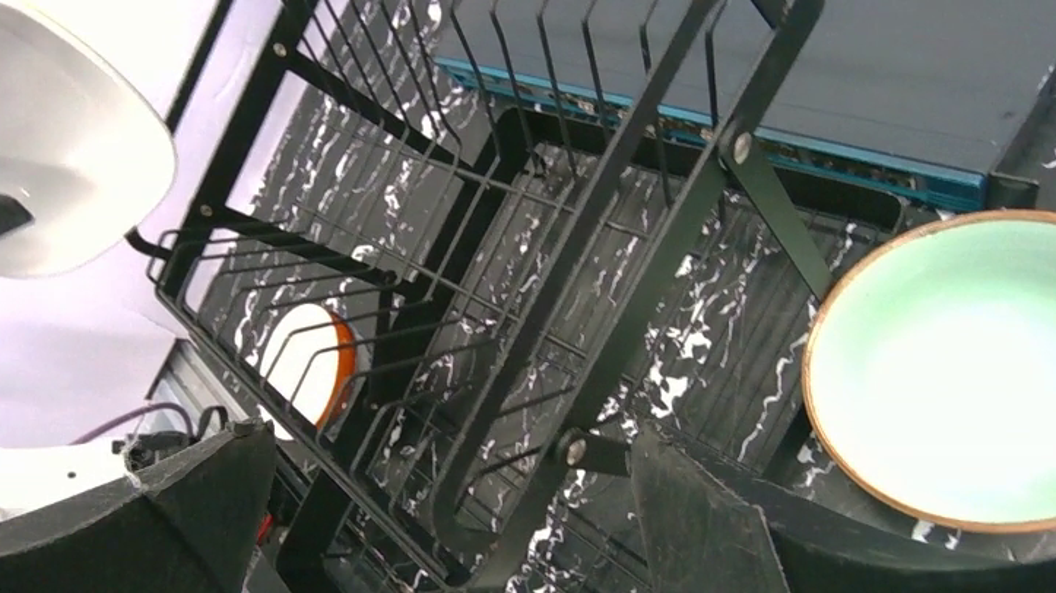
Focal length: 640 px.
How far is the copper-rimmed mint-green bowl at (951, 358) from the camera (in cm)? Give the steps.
Actual span ~ 11.5 cm
Opposite edges: (951, 219), (951, 525)
Span in the image = 525 - 219 = 306 px
Depth = focal length * actual span / span in the image = 640 * 11.5 / 306 = 24.1 cm
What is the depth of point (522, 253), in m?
0.516
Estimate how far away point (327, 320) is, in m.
0.527
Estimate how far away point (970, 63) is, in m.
0.314
